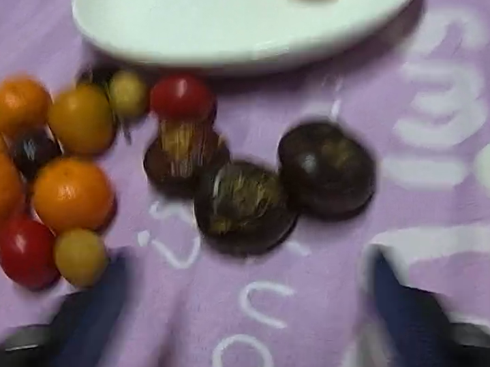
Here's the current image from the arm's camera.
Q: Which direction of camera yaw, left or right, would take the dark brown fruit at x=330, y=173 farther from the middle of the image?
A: left
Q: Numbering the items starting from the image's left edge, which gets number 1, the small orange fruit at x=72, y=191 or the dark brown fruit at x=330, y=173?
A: the small orange fruit
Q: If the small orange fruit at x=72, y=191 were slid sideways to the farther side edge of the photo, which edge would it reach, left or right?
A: right
